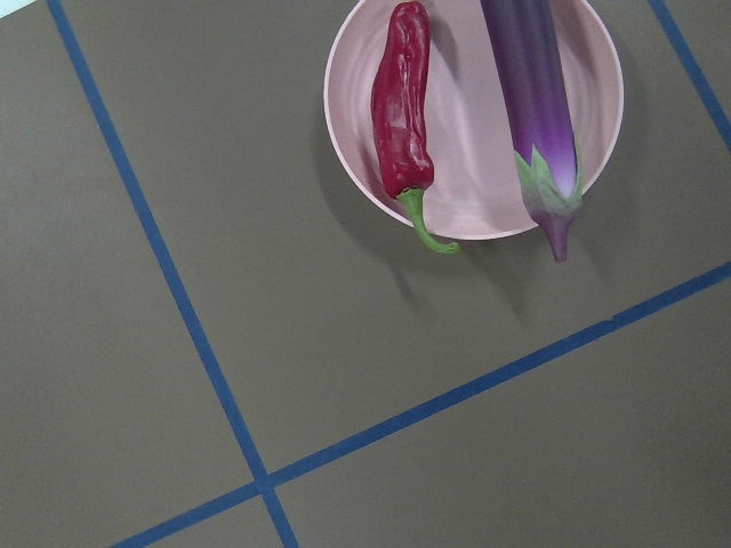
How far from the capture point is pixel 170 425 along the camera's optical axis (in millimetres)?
380

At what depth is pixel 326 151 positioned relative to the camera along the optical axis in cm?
38.7

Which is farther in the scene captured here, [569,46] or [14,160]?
[14,160]

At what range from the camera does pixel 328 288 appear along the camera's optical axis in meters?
0.381

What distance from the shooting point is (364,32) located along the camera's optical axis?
0.374m

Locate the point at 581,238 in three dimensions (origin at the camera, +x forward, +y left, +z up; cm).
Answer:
(37.5, -15.3, 2.7)

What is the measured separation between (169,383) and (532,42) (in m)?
0.335

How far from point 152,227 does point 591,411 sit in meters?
0.340

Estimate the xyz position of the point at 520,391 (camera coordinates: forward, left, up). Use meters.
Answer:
(0.371, -0.108, -0.080)

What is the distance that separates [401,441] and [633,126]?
279mm

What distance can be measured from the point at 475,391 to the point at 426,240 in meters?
0.115

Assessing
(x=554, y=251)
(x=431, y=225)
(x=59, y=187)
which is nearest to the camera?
(x=554, y=251)

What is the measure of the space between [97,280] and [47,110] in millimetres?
136

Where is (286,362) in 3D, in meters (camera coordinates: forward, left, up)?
(0.379, 0.057, -0.062)

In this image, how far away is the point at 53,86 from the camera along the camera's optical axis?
401 millimetres

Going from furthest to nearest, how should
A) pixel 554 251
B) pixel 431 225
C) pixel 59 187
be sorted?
1. pixel 59 187
2. pixel 431 225
3. pixel 554 251

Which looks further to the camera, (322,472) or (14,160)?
(14,160)

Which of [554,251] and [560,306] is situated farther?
[560,306]

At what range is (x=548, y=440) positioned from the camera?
1.206 feet

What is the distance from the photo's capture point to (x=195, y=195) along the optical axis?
15.40 inches

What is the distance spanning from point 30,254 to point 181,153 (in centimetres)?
13.5

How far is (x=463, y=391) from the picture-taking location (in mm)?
372

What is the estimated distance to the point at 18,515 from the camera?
1.251ft
